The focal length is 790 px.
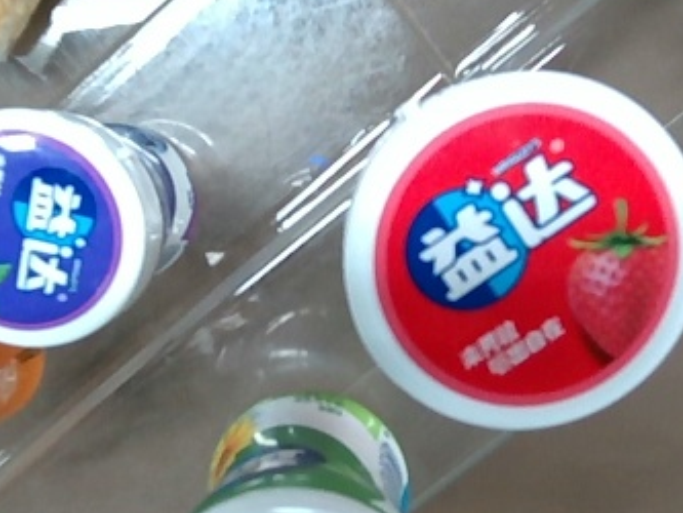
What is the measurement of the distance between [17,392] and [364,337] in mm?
169

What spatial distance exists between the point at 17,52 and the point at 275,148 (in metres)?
0.12

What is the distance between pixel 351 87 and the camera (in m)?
0.34

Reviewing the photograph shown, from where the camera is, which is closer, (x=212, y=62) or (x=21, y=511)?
(x=21, y=511)

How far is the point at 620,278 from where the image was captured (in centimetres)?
11.7

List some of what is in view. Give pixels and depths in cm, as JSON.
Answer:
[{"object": "red gum", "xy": [524, 249], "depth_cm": 11.6}, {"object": "purple gum", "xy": [39, 226], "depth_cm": 17.8}]

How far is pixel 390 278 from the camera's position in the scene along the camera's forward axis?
11.7 cm

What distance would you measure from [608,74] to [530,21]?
0.04m

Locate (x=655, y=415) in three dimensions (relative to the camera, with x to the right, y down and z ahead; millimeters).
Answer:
(146, 74, 361)

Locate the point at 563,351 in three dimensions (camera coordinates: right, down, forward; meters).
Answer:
(0.033, 0.014, 0.118)

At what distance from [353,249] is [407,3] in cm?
24.6

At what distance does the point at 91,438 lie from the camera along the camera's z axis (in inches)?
8.26

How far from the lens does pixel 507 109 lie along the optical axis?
0.374 ft

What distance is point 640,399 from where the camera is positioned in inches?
14.18

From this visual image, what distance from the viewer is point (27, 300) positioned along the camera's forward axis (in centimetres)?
18.1

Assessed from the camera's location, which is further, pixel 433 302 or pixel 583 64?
pixel 583 64

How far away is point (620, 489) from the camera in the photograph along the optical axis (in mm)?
366

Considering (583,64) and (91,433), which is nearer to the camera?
(91,433)
